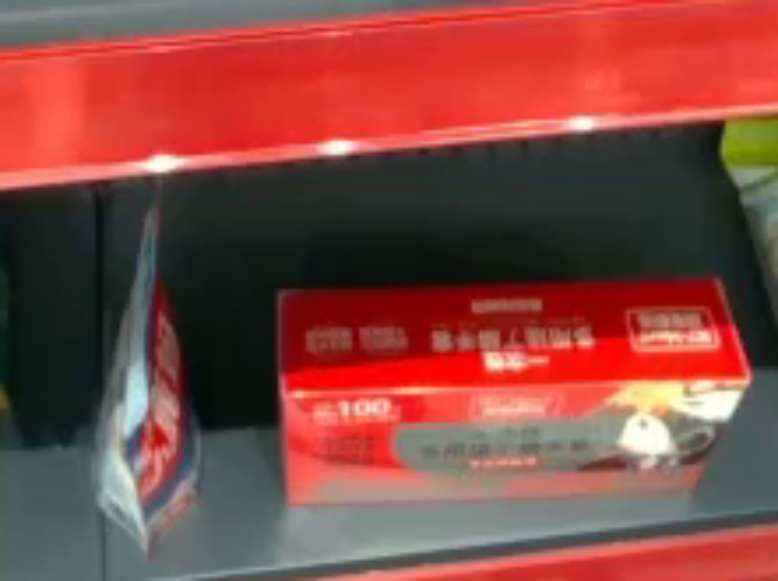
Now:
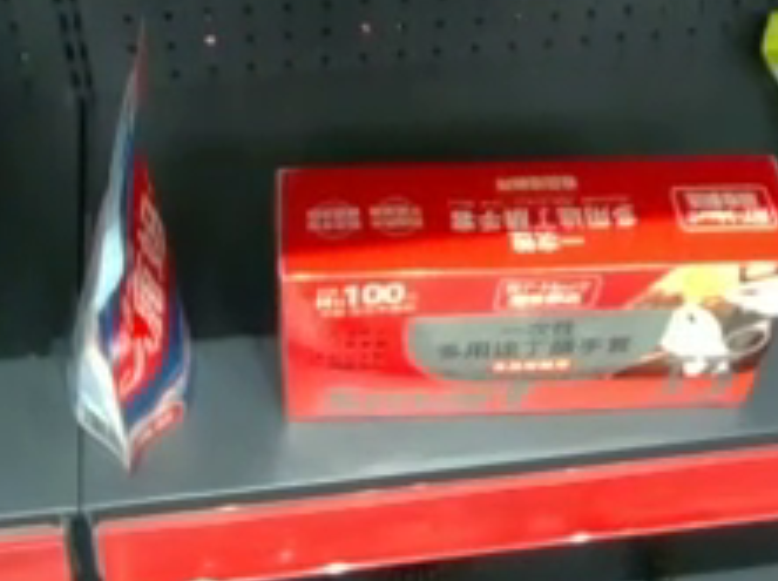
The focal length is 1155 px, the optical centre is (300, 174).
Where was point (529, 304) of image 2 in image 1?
[500, 414]
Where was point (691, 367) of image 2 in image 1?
[645, 463]
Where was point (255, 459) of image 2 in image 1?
[259, 545]
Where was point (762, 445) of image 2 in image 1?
[713, 528]
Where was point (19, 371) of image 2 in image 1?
[48, 464]
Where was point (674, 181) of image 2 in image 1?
[628, 303]
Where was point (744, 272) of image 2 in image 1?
[688, 388]
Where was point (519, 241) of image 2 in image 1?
[491, 360]
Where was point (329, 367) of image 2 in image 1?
[324, 467]
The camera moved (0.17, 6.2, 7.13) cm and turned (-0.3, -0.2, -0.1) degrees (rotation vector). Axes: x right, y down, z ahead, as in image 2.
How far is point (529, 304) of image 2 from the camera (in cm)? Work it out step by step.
Match in image 1: (500, 414)
Lens distortion: small
Without the rotation = (500, 414) rotated by (0.3, 0.2, 0.1) degrees = (504, 408)
Shift in y = 408 − 304 = 104 px
Pixels from centre = 408 − 174 = 234 px
Depth = (focal length × move down − pixels from centre × move ahead) / shift = (1155 × 6.2 − 234 × 7.13) / 104 = (7161 − 1668.42) / 104 = 5492.58 / 104 = 52.8 cm
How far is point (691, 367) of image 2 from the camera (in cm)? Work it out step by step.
Match in image 1: (645, 463)
Lens distortion: small
Without the rotation = (645, 463) rotated by (0.3, 0.2, 0.1) degrees = (648, 457)
Shift in y = 457 − 367 = 90 px
Pixels from centre = 457 − 174 = 283 px
Depth = (focal length × move down − pixels from centre × move ahead) / shift = (1155 × 6.2 − 283 × 7.13) / 90 = (7161 − 2017.79) / 90 = 5143.21 / 90 = 57.1 cm
